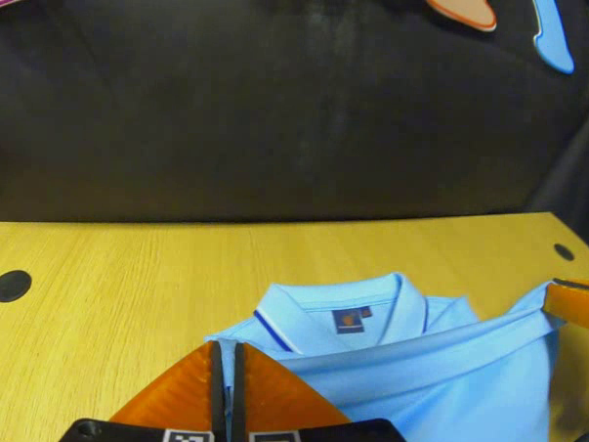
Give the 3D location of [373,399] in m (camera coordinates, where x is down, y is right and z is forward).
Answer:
(0.136, 0.061, 0.177)

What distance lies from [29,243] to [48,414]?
0.248 meters

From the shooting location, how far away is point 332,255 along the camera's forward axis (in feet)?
1.134

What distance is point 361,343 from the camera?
0.242m

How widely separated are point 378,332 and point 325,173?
0.646ft

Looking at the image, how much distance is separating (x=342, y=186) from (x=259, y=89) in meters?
0.157

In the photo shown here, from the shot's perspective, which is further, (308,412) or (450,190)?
(450,190)

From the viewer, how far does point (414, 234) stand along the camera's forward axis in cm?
39.8

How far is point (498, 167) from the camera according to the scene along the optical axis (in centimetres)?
39.6

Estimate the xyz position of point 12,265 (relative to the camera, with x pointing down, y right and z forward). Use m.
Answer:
(0.060, -0.307, 0.236)

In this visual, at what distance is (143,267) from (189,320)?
0.293 feet

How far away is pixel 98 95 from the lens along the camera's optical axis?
22.8 cm

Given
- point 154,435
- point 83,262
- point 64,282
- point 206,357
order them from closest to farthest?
point 154,435
point 206,357
point 64,282
point 83,262

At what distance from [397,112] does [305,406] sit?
0.318 m

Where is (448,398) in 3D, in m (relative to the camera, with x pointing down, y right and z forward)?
(0.148, 0.125, 0.177)

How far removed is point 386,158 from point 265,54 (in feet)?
0.613

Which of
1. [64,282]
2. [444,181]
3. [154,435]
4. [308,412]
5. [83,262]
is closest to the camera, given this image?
[154,435]

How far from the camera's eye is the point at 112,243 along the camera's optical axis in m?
0.305

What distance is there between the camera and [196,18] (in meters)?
0.207

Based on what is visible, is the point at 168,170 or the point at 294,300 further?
the point at 168,170

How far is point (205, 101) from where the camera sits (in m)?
0.262

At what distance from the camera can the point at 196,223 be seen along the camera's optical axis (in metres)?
0.362

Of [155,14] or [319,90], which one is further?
[319,90]
